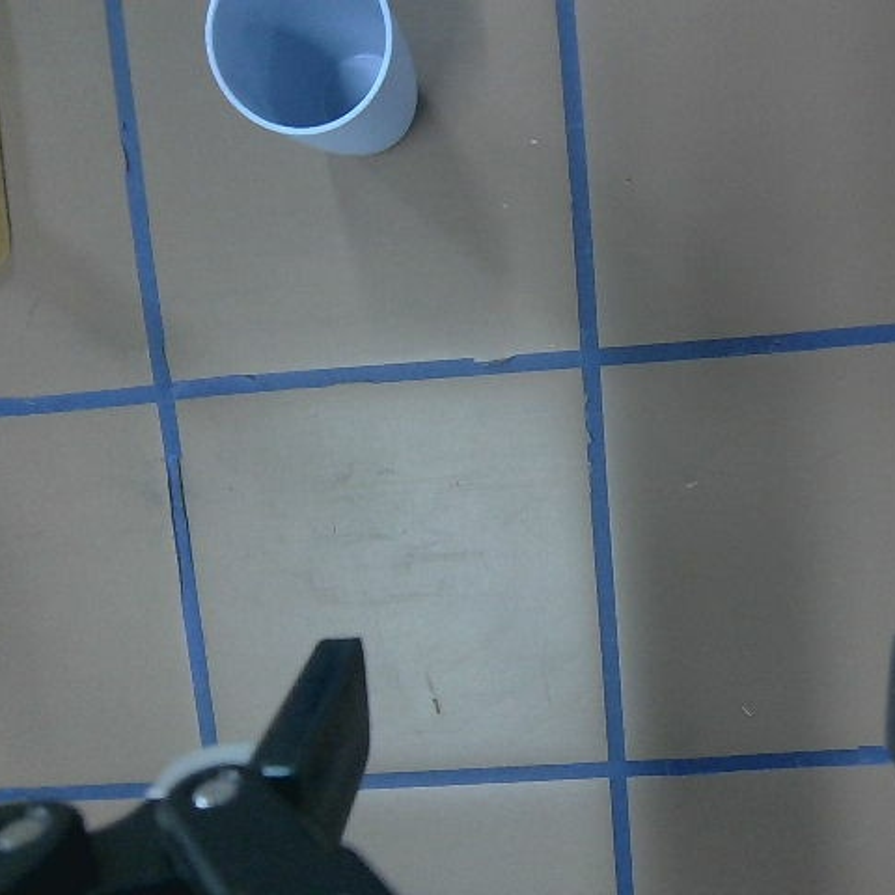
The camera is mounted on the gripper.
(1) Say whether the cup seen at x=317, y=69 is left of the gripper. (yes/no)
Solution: Yes.
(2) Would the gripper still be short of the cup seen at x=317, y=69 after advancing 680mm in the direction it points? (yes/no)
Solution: No.
